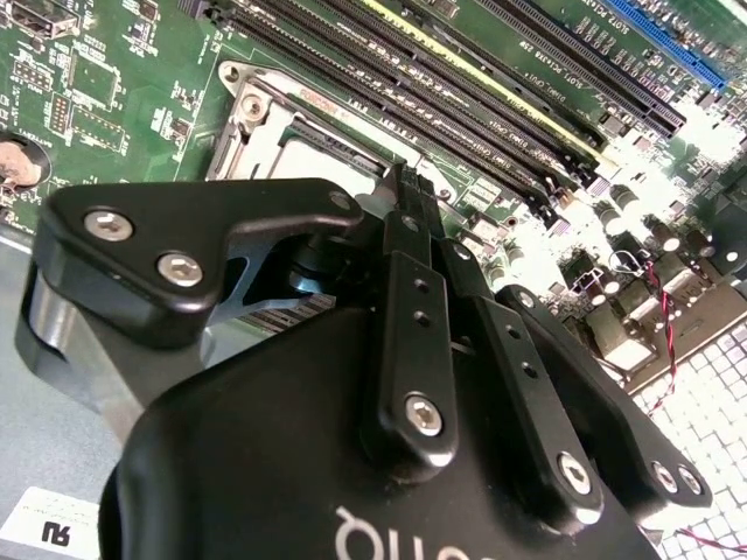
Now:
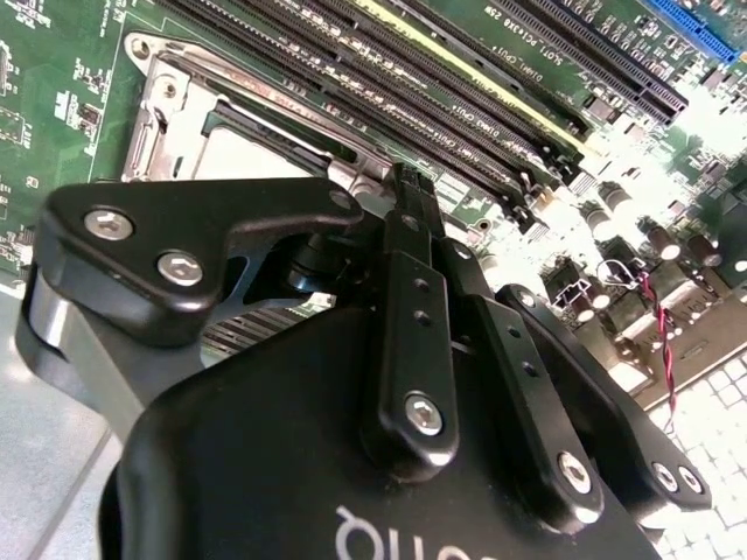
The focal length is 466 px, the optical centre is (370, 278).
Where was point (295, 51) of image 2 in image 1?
[360, 76]
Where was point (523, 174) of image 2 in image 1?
[547, 178]
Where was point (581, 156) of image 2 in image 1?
[597, 164]
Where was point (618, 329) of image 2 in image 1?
[626, 312]
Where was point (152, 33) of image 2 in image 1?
[242, 61]
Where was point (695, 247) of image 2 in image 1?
[692, 241]
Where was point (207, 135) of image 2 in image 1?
[282, 146]
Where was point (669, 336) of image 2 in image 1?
[670, 317]
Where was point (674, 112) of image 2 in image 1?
[674, 128]
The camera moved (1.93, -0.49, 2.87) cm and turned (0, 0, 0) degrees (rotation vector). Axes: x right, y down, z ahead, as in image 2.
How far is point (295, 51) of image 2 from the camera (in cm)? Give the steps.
Match in image 1: (360, 76)
Lens distortion: small
With the camera's turn undone = (360, 76) rotated by (0, 0, 0) degrees = (360, 76)
Disparity in x = 360 - 295 = 65 px
Pixels from centre = 360 - 370 = -10 px
Depth = (focal length · move right - pixels from centre · move ahead) / disparity = (466 · 1.93 - (-10) · 2.87) / 65 = (899.38 - (-28.7)) / 65 = 928.08 / 65 = 14.3 cm
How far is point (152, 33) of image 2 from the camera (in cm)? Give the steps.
Match in image 1: (242, 61)
Lens distortion: small
With the camera's turn undone = (242, 61) rotated by (0, 0, 0) degrees = (242, 61)
Disparity in x = 242 - 152 = 90 px
Pixels from centre = 242 - 370 = -128 px
Depth = (focal length · move right - pixels from centre · move ahead) / disparity = (466 · 1.93 - (-128) · 2.87) / 90 = (899.38 - (-367.36)) / 90 = 1266.74 / 90 = 14.1 cm
